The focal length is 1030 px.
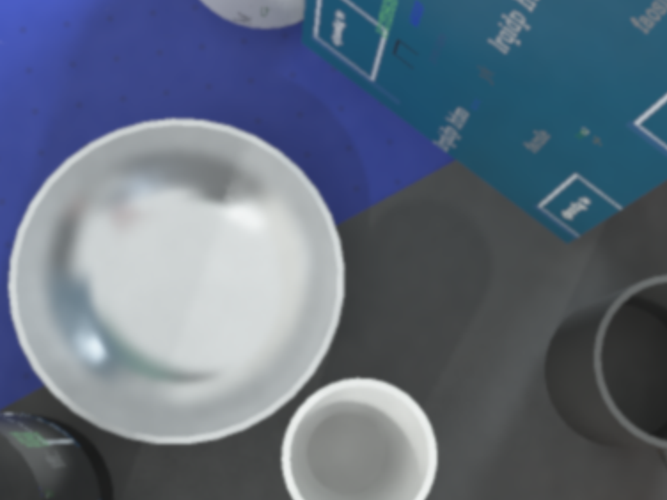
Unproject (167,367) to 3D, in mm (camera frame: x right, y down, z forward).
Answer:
(-84, 60, 527)

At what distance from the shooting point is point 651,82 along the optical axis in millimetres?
355

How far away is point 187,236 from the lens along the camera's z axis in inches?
21.23

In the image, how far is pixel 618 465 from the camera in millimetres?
534

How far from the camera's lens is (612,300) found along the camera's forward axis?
466 millimetres

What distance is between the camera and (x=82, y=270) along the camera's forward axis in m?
0.528

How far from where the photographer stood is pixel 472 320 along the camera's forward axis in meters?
0.544

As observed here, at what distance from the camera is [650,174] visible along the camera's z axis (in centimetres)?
41.6

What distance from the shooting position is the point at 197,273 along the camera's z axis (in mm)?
536

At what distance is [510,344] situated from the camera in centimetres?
54.3
